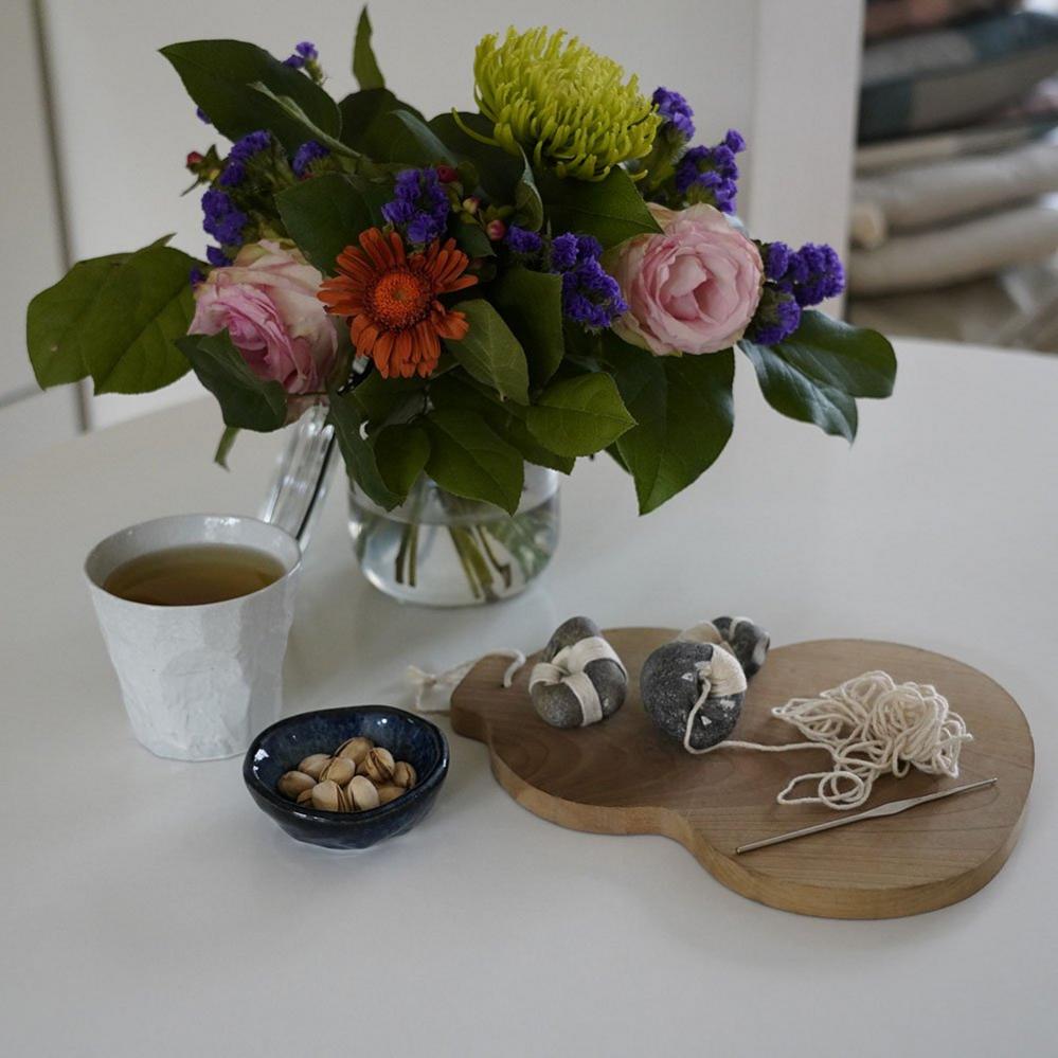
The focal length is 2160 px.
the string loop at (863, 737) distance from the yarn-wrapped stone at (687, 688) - 3.0 inches
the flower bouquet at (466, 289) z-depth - 34.8 inches
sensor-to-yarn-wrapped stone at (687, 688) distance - 34.5 inches
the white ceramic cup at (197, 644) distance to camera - 34.4 inches
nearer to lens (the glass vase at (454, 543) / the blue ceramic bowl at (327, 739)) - the blue ceramic bowl
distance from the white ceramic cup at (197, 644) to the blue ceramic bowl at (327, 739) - 2.6 inches
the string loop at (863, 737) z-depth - 34.9 inches
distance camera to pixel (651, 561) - 42.6 inches
